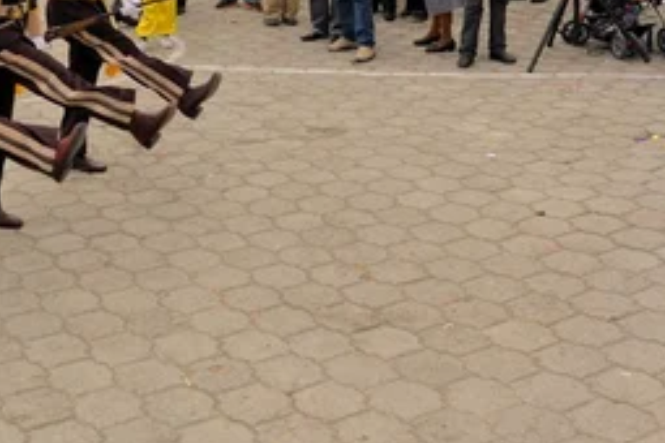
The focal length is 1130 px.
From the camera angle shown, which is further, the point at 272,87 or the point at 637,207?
the point at 272,87

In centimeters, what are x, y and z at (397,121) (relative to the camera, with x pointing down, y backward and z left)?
(-68, -766, -43)

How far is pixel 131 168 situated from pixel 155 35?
303 centimetres

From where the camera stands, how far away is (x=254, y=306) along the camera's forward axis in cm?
499

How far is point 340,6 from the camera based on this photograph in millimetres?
9605

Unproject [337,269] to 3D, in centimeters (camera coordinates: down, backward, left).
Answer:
(22, -535, -2)

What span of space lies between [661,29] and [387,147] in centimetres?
338

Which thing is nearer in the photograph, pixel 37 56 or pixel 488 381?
pixel 488 381

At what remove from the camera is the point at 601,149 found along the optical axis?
7019mm

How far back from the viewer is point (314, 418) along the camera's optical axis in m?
4.15

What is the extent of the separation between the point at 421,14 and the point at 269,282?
6.30m

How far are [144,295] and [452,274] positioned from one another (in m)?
1.41

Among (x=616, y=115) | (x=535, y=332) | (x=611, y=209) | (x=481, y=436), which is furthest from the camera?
(x=616, y=115)

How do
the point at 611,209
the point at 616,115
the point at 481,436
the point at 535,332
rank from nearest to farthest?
1. the point at 481,436
2. the point at 535,332
3. the point at 611,209
4. the point at 616,115

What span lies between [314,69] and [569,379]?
5222 millimetres

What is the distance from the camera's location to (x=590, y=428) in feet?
13.5

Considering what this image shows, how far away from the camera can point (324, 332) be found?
4.76 m

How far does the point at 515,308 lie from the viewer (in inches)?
196

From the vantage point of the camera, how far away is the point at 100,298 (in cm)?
508

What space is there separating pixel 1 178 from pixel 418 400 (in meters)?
2.90

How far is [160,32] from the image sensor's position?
951 cm

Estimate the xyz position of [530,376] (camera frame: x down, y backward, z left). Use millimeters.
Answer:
(573, -4440, -729)
